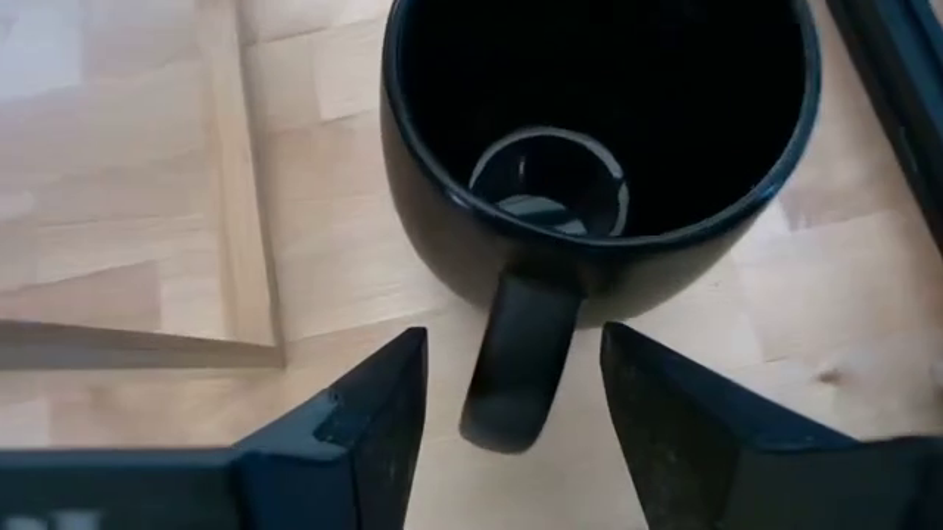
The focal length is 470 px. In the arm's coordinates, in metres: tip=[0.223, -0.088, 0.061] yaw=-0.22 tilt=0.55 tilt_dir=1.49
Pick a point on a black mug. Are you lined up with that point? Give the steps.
Black mug: pixel (597, 140)
Where the gripper would land: (516, 344)
Offset right in the picture ≈ 0.029 m
Offset up in the picture ≈ 0.069 m
Picture right, in the arm's axes = (cos(yaw), sin(yaw)) = (cos(-0.22), sin(-0.22)) = (0.976, -0.218)
Picture up, in the arm's axes = (-sin(yaw), cos(yaw)) = (0.218, 0.976)
Move = offset right × picture right + offset up × picture up = 0.029 × (0.976, -0.218) + 0.069 × (0.218, 0.976) = (0.043, 0.061) m
Target = tip + move = (0.223, -0.088) + (0.043, 0.061) = (0.266, -0.027) m
Length of the move = √(0.043² + 0.061²) = 0.075 m
Lined up (within 0.02 m)? 0.075 ≥ 0.02, so no
